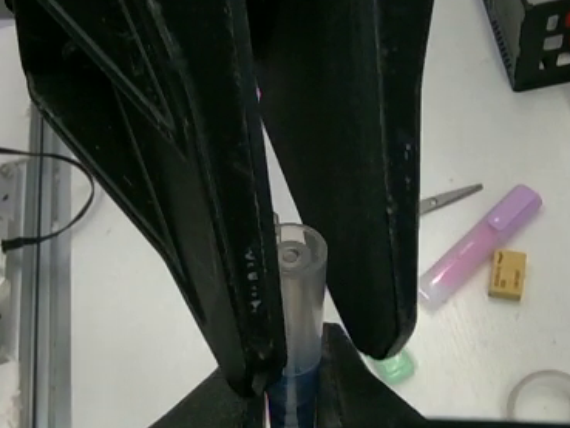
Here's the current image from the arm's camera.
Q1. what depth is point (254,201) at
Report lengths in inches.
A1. 3.2 inches

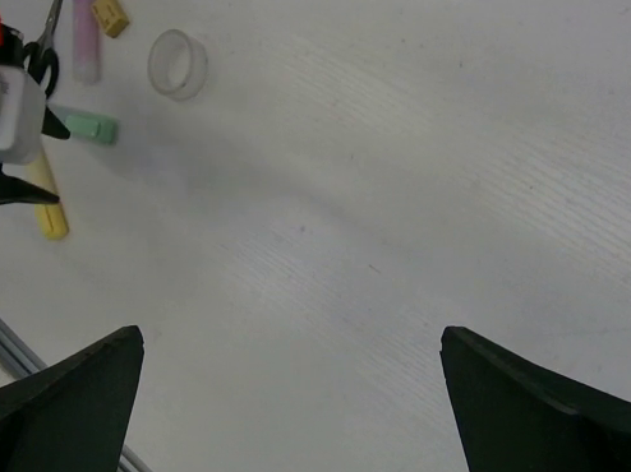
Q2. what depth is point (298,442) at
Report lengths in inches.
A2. 15.1 inches

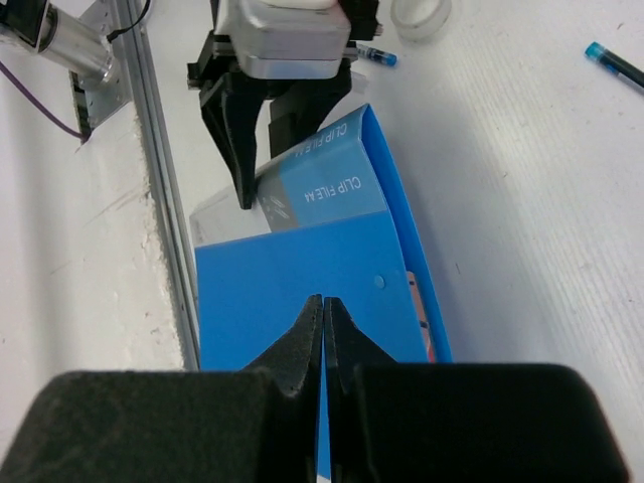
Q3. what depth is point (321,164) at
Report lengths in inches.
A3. 8.8 inches

